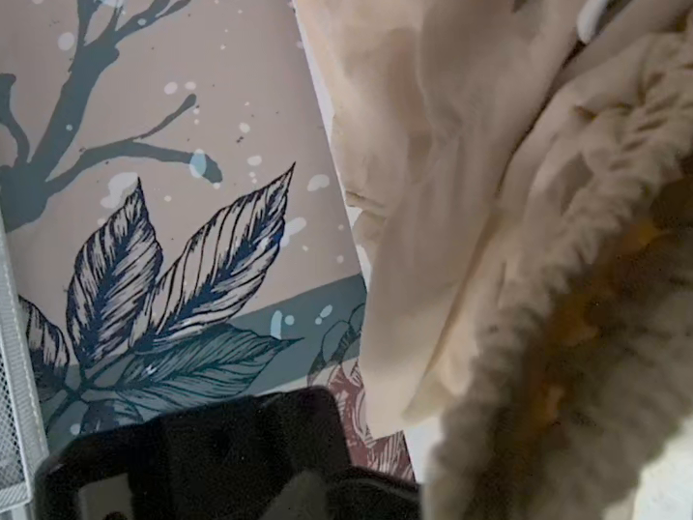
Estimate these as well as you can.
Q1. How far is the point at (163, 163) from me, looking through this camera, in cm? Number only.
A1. 80.0

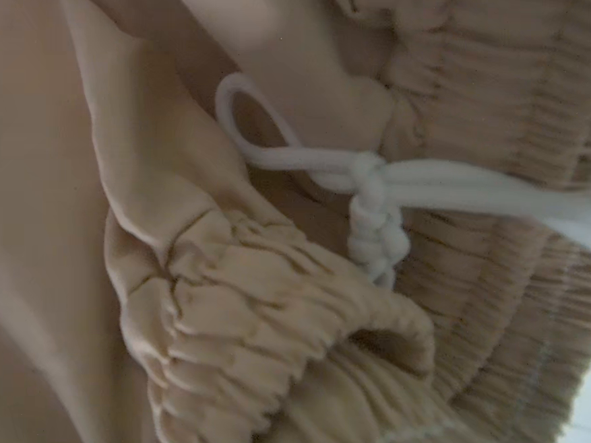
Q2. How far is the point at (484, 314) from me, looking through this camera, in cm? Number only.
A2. 12.1

